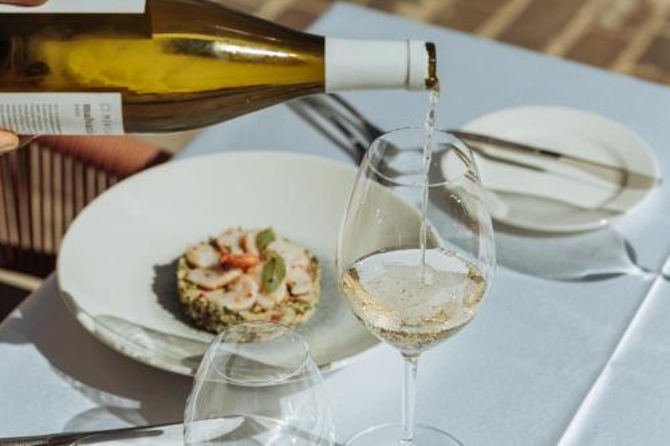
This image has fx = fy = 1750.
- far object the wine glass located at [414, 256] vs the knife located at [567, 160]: the knife
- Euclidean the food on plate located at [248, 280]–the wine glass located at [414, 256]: 16 cm
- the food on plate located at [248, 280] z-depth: 119 cm
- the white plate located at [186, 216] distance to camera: 130 cm
